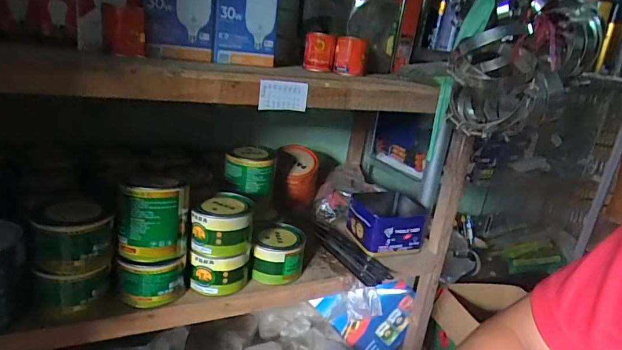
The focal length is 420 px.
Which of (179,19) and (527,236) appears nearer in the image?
(179,19)

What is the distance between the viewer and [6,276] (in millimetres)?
541

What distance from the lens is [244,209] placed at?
0.68m

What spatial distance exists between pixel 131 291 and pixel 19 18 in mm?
429

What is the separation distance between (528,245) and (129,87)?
1.37 m

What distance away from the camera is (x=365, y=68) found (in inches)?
32.30

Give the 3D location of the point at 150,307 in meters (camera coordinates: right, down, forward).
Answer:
(-0.241, 0.199, 0.627)

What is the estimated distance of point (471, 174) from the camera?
3.611 ft

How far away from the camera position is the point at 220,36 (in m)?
0.67

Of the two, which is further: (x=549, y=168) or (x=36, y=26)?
(x=549, y=168)

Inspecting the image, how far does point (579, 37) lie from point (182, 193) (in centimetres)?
63.7

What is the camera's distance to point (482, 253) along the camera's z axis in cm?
129.7

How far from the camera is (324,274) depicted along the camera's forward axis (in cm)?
78.5

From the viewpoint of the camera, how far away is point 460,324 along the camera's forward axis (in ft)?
3.44

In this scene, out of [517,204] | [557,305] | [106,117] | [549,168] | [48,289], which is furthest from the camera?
[517,204]

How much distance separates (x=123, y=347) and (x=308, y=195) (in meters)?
0.48

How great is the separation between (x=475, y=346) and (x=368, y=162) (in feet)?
2.95

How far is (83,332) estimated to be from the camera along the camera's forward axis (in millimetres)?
588

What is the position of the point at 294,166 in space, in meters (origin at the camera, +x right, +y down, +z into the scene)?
(-0.038, -0.019, 0.953)

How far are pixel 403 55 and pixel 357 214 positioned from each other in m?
0.42

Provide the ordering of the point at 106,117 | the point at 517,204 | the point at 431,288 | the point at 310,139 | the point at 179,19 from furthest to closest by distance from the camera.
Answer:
the point at 517,204
the point at 310,139
the point at 431,288
the point at 106,117
the point at 179,19

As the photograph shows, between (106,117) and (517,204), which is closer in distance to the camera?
(106,117)

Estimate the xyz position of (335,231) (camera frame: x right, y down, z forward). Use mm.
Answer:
(55, 130, 961)
